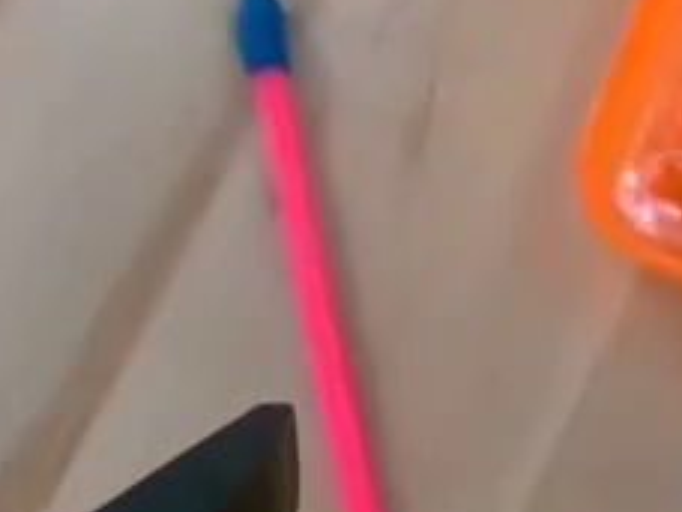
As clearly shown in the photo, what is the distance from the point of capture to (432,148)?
207 mm

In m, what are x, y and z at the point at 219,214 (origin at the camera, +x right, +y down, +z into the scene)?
(-0.025, -0.009, 0.209)

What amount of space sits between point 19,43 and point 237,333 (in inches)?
3.14

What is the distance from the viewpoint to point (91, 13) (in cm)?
21.8

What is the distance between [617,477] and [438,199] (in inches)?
2.72

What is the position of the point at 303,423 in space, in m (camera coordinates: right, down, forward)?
(-0.007, 0.035, 0.201)

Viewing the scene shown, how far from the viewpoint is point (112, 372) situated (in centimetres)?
20.6

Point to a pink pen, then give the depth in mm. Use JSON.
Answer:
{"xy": [336, 408], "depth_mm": 198}

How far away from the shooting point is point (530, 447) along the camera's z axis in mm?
196

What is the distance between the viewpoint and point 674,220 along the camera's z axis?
195 millimetres

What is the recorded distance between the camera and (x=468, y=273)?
0.203 meters

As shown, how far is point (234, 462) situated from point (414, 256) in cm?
11.9

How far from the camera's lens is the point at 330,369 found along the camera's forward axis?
0.653 ft

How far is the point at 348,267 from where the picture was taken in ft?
0.673

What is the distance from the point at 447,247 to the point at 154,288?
6.2cm
